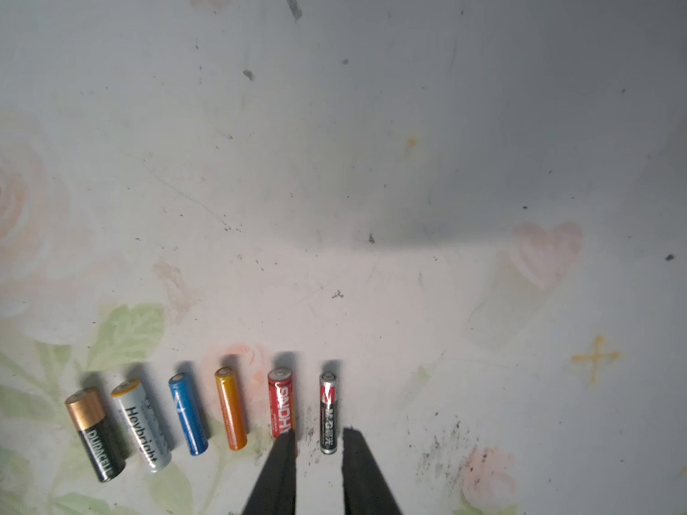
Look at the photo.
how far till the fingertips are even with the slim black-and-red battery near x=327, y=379 0.059 m
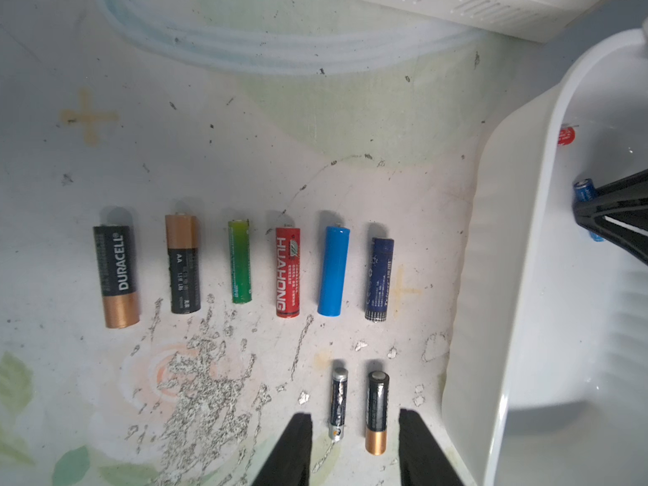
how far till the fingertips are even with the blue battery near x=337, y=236 0.082 m
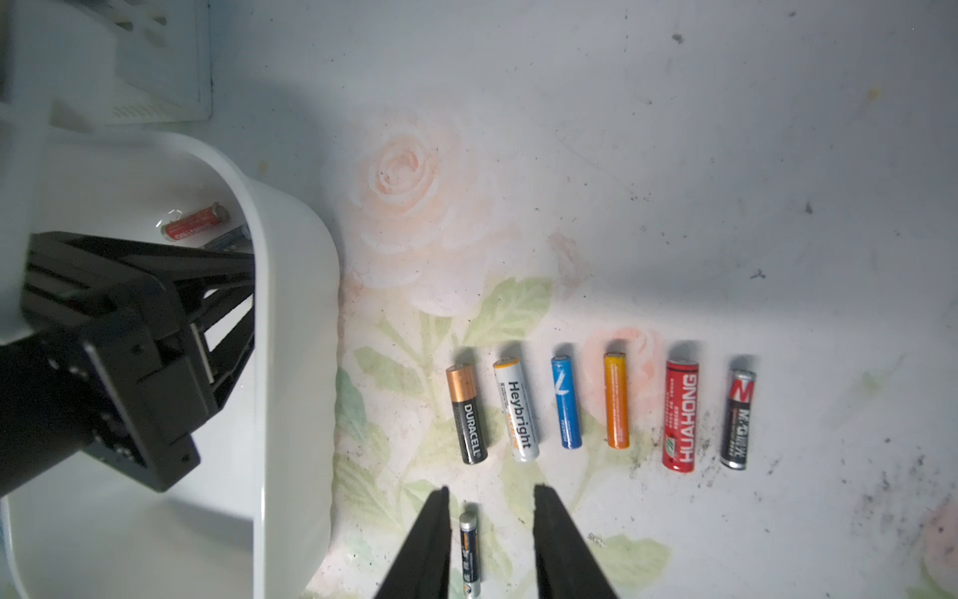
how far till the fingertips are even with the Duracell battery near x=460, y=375 0.078 m
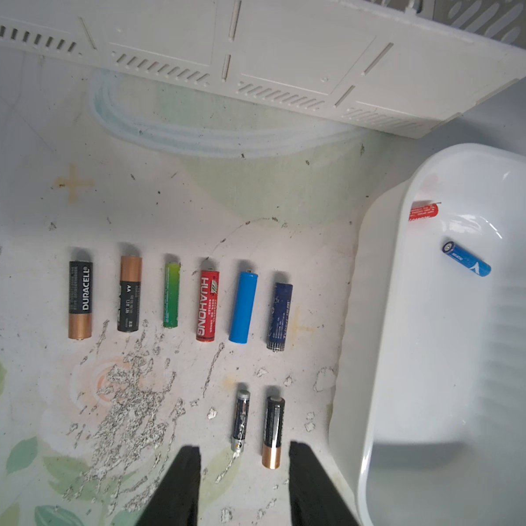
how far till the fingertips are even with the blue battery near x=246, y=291 0.122 m
